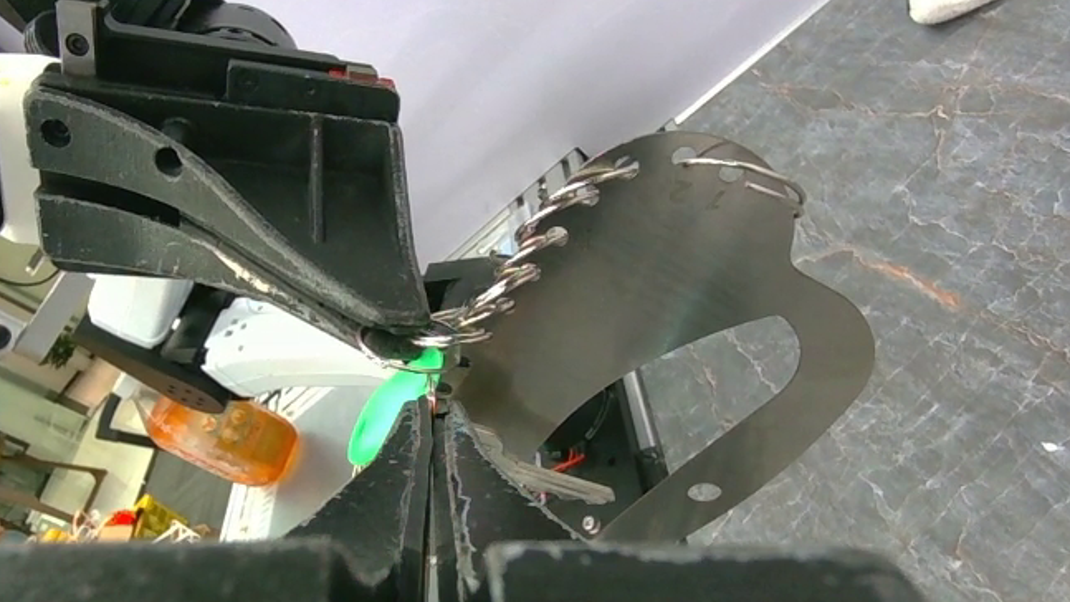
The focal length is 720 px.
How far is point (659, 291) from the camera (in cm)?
15.0
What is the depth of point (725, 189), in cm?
14.1
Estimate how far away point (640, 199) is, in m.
0.142
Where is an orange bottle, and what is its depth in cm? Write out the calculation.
Location: (237, 444)
Edges: (139, 395), (292, 465)
Size in pixels = sqrt((292 - 139)**2 + (465 - 395)**2) = 168 px
True size ~ 18.1 cm
Distance from the camera = focal length * true size / size in pixels = 720 * 18.1 / 168 = 77.6 cm
